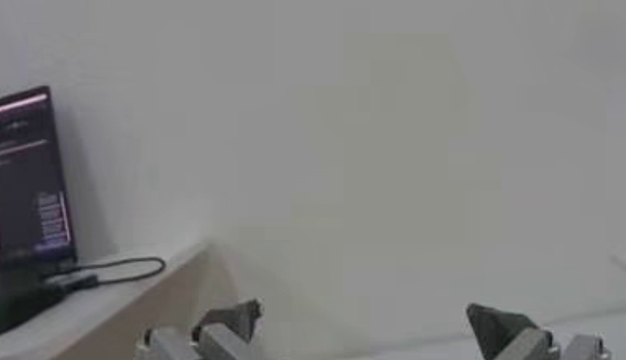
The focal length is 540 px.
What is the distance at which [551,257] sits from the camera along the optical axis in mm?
669

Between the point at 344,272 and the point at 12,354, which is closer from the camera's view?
the point at 12,354

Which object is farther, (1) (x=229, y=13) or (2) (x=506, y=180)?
(1) (x=229, y=13)

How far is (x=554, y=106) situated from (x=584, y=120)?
1.57 inches

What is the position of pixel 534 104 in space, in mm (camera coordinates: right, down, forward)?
(277, -94, 656)

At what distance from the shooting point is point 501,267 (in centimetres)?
68.5

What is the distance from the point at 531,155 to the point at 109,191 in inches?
23.35

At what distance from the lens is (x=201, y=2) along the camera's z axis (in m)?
0.745

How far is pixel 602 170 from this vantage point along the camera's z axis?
2.114 feet

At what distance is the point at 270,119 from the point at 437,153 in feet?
0.752

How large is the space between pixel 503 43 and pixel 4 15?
2.346 feet

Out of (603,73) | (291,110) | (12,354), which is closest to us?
(12,354)

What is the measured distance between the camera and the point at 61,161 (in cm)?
79.3

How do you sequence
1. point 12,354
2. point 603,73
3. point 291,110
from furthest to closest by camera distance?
point 291,110
point 603,73
point 12,354

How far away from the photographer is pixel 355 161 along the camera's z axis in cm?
71.7

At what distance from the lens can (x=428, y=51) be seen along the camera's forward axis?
679 mm

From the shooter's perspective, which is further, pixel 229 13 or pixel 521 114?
pixel 229 13

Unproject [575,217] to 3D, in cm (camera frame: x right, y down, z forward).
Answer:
(33.0, 4.7, 65.7)

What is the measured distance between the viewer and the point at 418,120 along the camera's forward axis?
2.272 feet

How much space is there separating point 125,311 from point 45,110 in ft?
1.029

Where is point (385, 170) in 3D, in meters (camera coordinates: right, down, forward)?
(0.096, -0.013, 0.709)

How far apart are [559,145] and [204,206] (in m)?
0.482

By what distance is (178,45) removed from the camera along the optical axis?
0.760 metres
